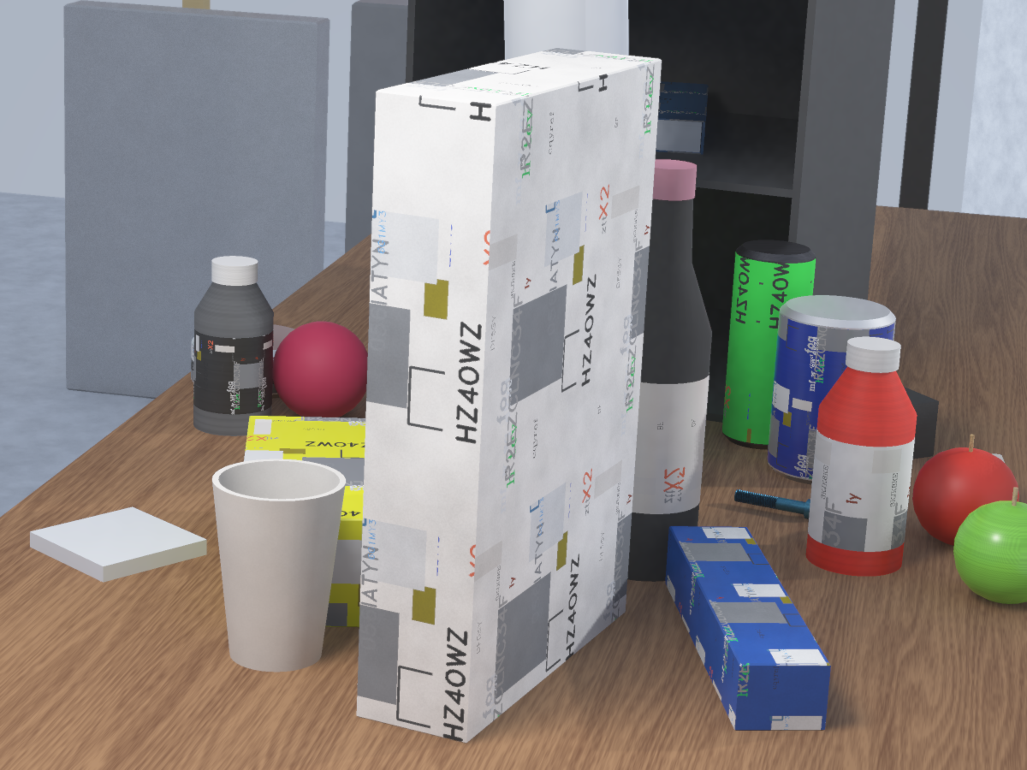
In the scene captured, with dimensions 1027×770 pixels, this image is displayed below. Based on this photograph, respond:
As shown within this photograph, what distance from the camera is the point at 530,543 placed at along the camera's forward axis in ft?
3.549

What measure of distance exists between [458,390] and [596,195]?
0.456 ft

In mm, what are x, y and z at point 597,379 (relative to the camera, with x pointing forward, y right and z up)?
(1128, 42, 3)

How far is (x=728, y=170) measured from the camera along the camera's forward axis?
5.173 ft

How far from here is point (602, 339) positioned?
1.125m

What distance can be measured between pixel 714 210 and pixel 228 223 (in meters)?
2.558

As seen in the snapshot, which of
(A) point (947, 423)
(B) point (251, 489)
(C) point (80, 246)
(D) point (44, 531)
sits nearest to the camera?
(B) point (251, 489)

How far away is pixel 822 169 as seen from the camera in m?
1.577

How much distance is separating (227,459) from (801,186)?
1.389 ft

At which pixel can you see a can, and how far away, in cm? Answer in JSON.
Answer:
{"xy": [757, 332], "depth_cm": 149.4}

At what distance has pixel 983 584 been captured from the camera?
4.078ft

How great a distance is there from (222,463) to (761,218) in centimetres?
59.2

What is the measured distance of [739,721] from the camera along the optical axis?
1077 mm

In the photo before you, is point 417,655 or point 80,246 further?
point 80,246

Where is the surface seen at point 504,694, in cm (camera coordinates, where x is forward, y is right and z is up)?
(108.2, -0.4, -14.8)

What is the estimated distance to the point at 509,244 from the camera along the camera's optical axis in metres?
1.005

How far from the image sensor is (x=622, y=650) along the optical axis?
3.833 ft

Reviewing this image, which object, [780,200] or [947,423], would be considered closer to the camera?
[947,423]
